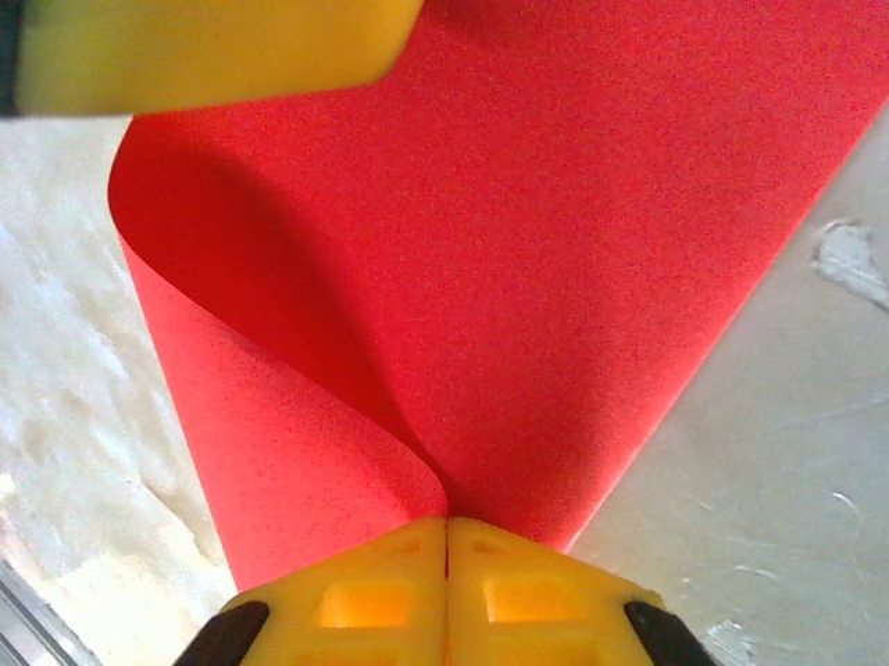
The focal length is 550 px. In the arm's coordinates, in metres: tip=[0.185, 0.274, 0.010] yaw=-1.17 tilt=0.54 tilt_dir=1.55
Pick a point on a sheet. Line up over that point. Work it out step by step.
Sheet: at (556, 250)
Going straight down, the gripper lands at: (451, 541)
Gap right in the image ≈ 0.017 m
Gap up in the image ≈ 0.051 m
Image right, in the arm's axes = (cos(yaw), sin(yaw)) = (cos(-1.17), sin(-1.17)) = (0.390, -0.921)
Image up, in the arm's axes = (-sin(yaw), cos(yaw)) = (0.921, 0.390)
Move = gap right × image right + gap up × image up = 0.017 × (0.390, -0.921) + 0.051 × (0.921, 0.390) = (0.054, 0.004) m
Goal = tip + move = (0.185, 0.274) + (0.054, 0.004) = (0.239, 0.278) m
Length of the move = √(0.054² + 0.004²) = 0.054 m
Lined up before moving (within 0.02 m)? 0.054 ≥ 0.02, so no
